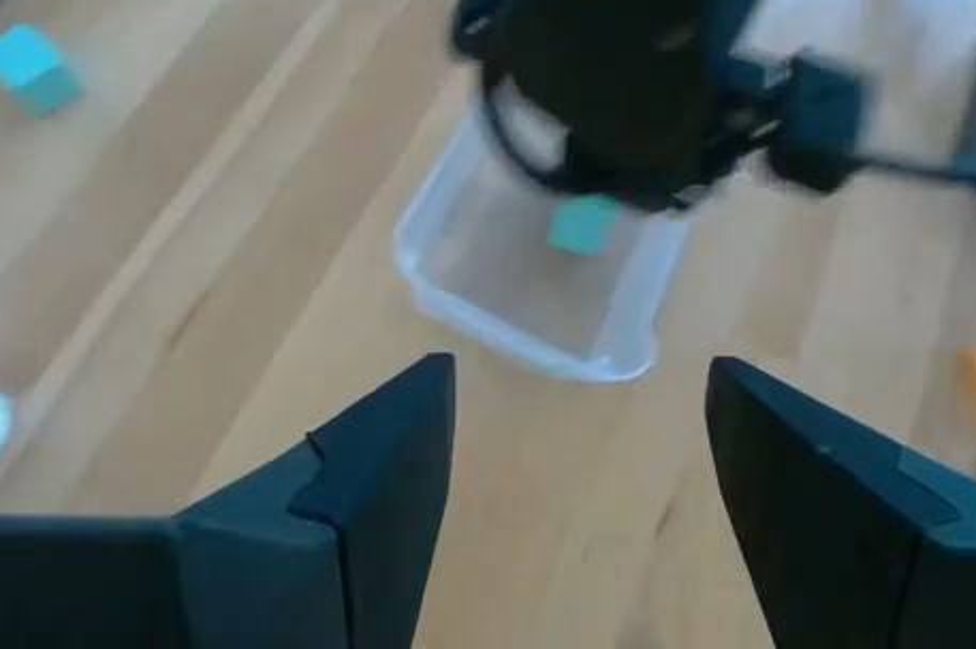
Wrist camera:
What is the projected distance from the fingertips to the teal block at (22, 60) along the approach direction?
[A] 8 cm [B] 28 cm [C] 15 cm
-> B
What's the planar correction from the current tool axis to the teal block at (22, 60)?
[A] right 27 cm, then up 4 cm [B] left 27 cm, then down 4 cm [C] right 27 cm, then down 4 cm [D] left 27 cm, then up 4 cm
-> D
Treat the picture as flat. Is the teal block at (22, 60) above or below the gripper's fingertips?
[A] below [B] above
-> B
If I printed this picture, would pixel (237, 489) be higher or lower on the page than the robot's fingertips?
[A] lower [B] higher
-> A
